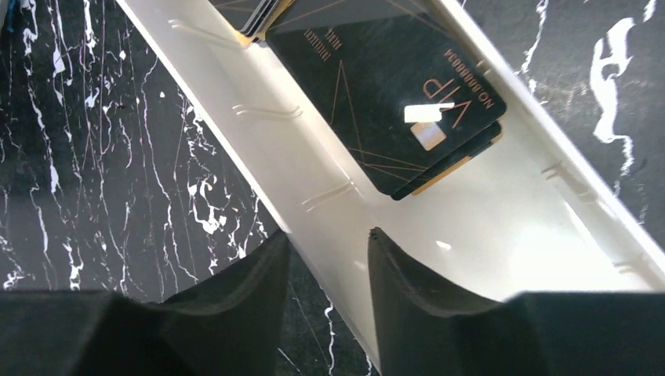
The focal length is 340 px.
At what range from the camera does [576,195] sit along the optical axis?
161 mm

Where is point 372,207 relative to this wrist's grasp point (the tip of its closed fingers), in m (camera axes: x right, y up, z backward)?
(0.025, 0.010, -0.052)

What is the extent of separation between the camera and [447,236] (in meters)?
0.189

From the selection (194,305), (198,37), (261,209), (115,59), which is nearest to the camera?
(194,305)

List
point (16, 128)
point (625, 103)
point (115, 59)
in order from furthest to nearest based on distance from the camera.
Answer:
point (16, 128) → point (115, 59) → point (625, 103)

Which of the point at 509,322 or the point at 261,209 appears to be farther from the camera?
the point at 261,209

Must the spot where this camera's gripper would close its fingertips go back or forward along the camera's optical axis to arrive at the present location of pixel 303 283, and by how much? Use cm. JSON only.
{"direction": "forward", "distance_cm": 8.5}

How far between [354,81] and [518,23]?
0.301 ft

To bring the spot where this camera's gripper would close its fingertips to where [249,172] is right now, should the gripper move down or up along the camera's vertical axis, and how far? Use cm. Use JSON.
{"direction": "up", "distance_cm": 2.7}

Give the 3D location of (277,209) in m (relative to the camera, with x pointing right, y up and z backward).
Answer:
(-0.022, -0.007, -0.137)

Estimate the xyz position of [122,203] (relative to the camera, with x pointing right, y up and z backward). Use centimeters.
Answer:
(-18.2, -1.0, -29.2)

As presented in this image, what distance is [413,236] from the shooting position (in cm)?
19.6

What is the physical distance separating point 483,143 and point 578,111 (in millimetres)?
62

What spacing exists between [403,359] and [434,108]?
85 mm

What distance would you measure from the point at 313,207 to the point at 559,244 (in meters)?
0.124

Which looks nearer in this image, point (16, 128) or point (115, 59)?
point (115, 59)

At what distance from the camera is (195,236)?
26.6 cm

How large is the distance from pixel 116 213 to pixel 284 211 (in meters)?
0.233

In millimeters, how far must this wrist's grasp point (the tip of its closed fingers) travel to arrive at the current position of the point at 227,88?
86

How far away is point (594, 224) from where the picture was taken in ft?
0.524

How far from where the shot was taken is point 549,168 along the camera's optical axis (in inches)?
6.43

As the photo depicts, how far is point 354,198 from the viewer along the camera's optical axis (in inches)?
7.83

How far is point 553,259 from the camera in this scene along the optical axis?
6.70 inches

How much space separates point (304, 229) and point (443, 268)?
3.69 inches

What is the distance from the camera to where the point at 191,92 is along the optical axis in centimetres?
14.1

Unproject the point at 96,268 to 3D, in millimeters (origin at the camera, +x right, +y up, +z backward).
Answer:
(-228, -74, -324)

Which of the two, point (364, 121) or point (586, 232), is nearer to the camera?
point (364, 121)
